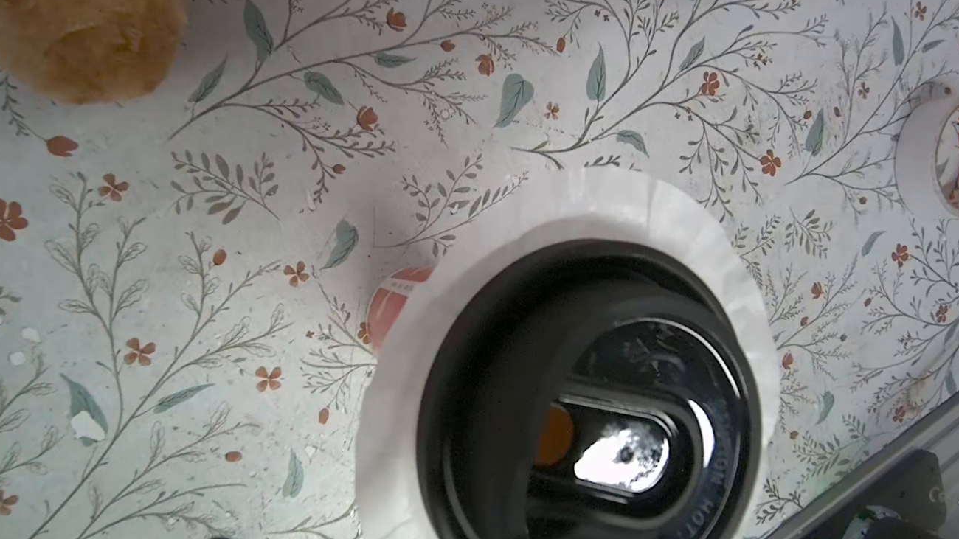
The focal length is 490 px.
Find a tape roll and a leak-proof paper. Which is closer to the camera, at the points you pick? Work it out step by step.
Tape roll: at (954, 157), depth: about 39.4 cm
Leak-proof paper: at (395, 456), depth: about 11.4 cm
Compare the depths: 11.4 < 39.4
Closer to the camera: leak-proof paper
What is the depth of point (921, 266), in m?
0.412
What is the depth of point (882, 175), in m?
0.388
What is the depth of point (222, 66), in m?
0.249
